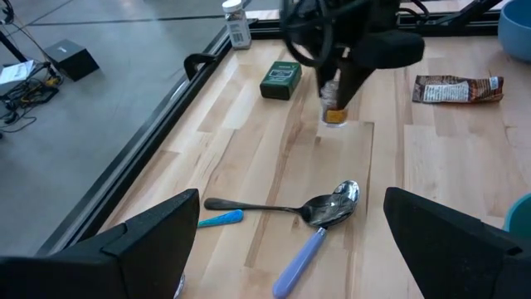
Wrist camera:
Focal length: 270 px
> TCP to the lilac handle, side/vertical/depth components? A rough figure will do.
Right: 4 cm, then down: 15 cm, then forward: 16 cm.
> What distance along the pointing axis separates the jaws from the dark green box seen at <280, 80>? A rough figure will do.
Roughly 42 cm.
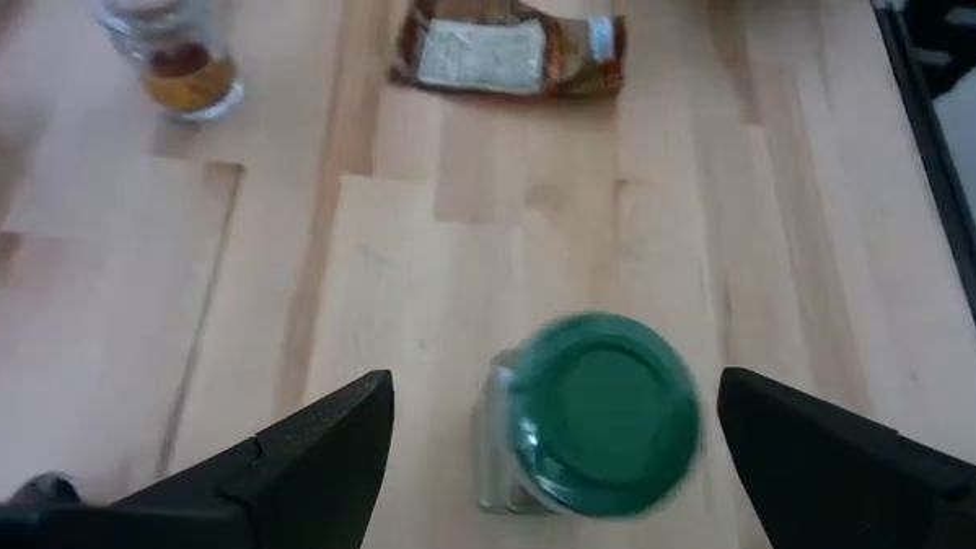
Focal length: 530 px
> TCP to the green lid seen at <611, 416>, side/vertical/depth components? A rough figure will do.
Right: 1 cm, then down: 1 cm, then forward: 0 cm.
